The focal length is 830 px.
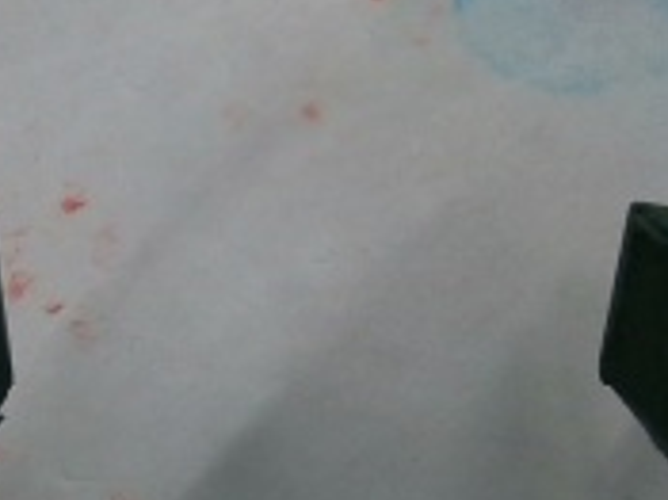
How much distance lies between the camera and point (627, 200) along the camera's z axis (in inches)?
5.08

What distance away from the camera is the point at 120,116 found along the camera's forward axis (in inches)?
6.14

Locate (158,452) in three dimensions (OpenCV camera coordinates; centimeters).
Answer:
(-2.6, 3.0, 12.0)

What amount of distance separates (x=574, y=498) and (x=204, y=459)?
0.167 feet

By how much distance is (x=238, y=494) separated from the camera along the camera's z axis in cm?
11.4

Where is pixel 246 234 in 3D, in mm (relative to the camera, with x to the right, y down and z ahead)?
(-15, -2, 137)

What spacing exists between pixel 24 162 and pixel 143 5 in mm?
42

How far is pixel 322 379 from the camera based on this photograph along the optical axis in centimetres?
12.2

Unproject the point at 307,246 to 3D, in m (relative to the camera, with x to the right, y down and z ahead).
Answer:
(-0.005, 0.000, 0.134)

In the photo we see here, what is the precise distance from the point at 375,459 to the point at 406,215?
0.040 metres

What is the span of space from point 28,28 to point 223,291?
3.25 inches

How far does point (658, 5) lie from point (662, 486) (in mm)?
83

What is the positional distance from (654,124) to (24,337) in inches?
4.21

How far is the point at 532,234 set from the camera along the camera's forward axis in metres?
0.129

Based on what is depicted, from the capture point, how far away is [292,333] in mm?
126

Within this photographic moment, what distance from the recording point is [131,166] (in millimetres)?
149

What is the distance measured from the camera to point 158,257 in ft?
0.452

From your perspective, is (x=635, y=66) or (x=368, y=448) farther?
(x=635, y=66)

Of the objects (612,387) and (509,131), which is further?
(509,131)

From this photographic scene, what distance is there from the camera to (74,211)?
146 mm

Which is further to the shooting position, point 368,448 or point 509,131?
point 509,131
